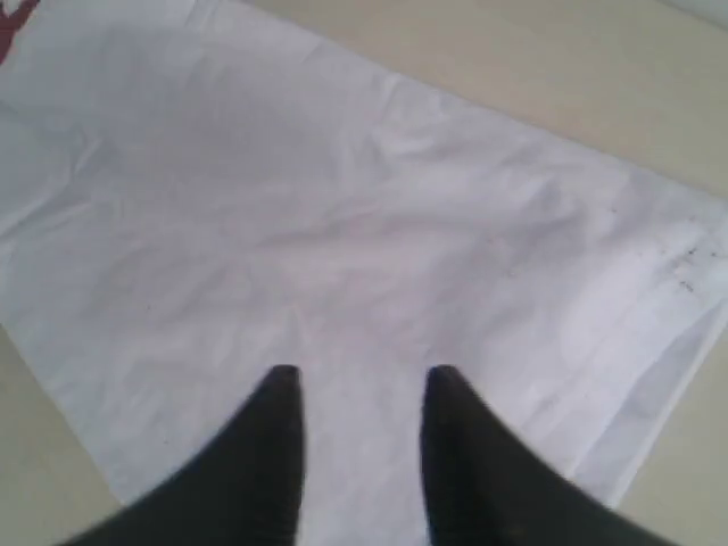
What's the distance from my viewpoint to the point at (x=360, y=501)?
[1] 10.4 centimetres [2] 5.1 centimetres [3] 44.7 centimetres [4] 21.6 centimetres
[4]
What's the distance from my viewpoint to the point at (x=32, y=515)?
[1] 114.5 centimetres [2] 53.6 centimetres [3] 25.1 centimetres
[3]
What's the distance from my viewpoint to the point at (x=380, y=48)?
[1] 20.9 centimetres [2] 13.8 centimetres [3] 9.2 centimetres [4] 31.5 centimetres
[4]
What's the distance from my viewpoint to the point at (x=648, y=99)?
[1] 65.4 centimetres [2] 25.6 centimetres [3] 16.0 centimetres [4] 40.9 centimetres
[2]
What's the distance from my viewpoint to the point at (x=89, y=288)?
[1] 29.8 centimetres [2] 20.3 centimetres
[1]
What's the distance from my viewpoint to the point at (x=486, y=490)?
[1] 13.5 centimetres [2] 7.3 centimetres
[2]
